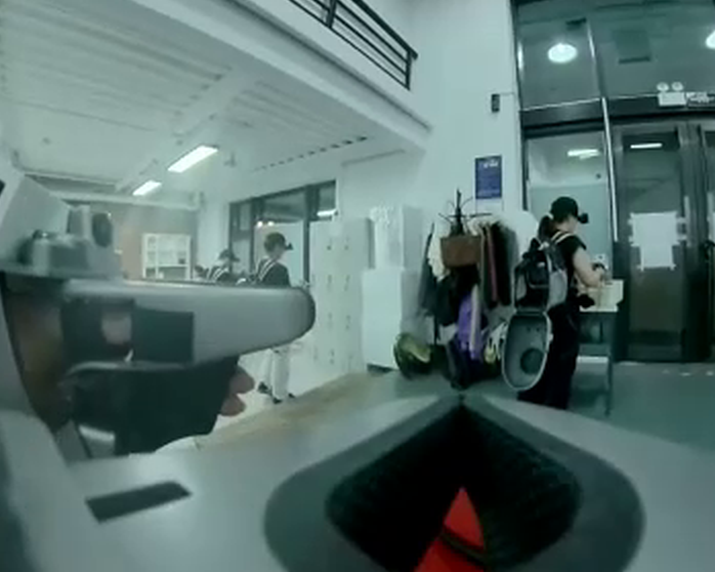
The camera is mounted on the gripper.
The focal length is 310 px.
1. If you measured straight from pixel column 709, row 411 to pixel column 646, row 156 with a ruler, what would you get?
233.2cm
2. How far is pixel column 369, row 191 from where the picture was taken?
366.9cm
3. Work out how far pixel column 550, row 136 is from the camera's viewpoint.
251.4cm
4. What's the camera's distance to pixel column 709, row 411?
114.4cm
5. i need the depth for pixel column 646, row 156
188.4cm
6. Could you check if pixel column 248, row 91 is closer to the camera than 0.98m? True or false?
false
